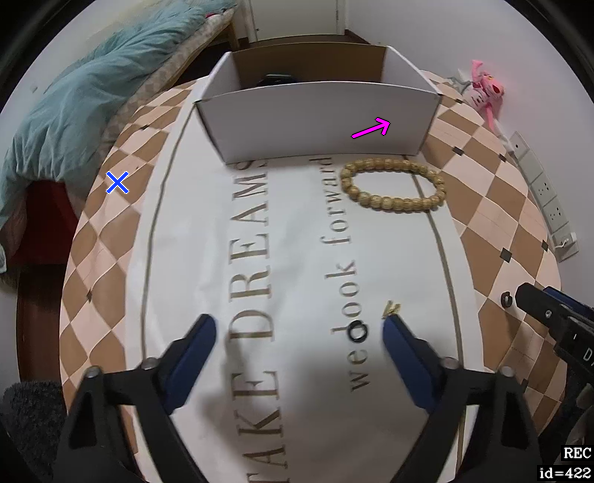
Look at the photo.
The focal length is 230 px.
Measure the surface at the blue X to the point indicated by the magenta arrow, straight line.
28.9 cm

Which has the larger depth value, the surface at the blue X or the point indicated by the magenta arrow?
the surface at the blue X

